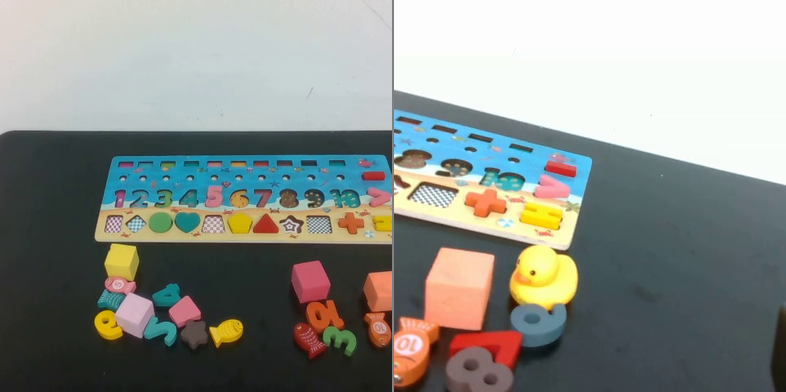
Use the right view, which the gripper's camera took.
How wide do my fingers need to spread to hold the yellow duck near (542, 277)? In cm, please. It's about 4.4 centimetres across.
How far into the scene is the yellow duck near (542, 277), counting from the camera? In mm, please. 311 millimetres or so.
